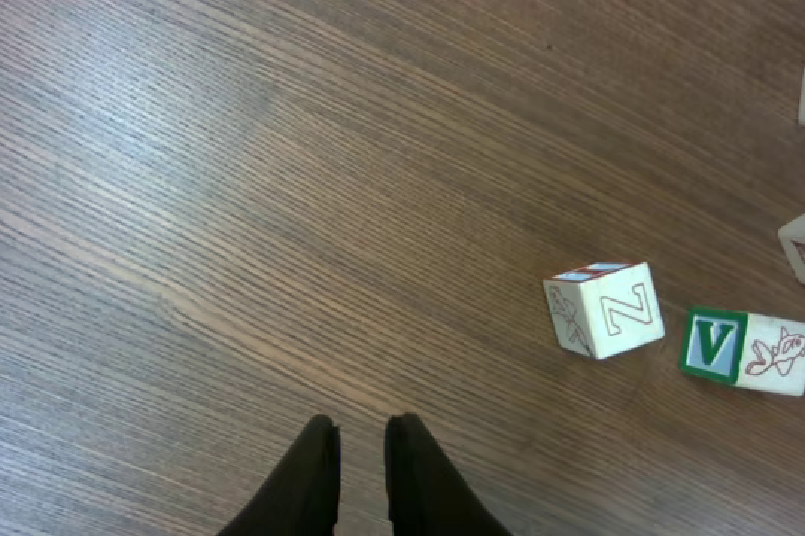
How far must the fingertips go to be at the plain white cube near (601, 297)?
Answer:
12.4 cm.
